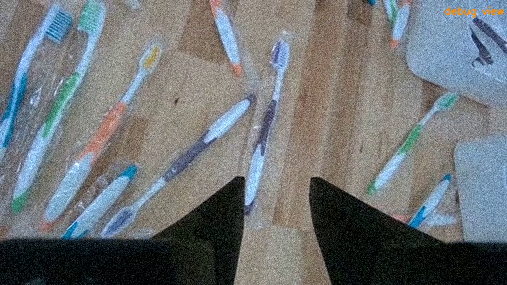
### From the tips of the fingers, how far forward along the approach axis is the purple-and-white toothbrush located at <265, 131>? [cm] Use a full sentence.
The purple-and-white toothbrush located at <265, 131> lies ahead of the gripper tips, along the gripper axis, by 15.8 centimeters.

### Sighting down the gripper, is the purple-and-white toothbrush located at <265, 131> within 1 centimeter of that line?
no

